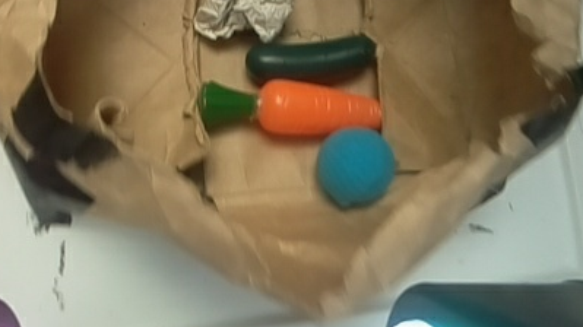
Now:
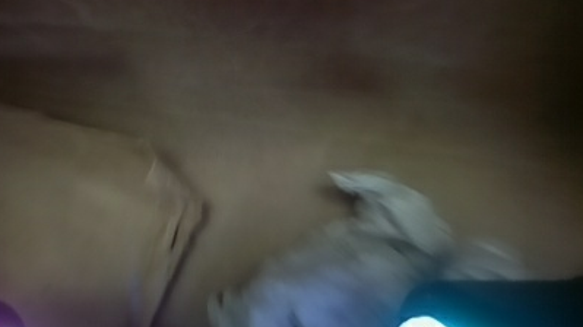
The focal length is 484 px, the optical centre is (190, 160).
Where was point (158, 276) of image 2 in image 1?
[191, 6]
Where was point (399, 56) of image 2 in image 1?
out of view
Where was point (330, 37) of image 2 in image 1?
out of view
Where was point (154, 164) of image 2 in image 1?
out of view
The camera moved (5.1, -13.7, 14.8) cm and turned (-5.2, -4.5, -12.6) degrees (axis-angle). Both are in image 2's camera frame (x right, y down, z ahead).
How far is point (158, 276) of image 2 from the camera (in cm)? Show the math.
Same point in image 1: (191, 6)
Lens distortion: small
With the camera's turn undone = (191, 6) rotated by (5.2, 4.5, 12.6) degrees = (269, -36)
Disparity in y = -36 - 276 = -312 px
Pixels from centre = -36 - 160 = -196 px
Depth = (focal length * move down - pixels from centre * move ahead) / disparity = (484 * (-13.7) - (-196) * 14.8) / (-312) = (-6630.8 - (-2900.8)) / (-312) = -3730 / (-312) = 12.0 cm
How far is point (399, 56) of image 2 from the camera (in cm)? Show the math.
Same point in image 1: out of view, so can't triangulate
Depth by eye ≈ 10.9 cm
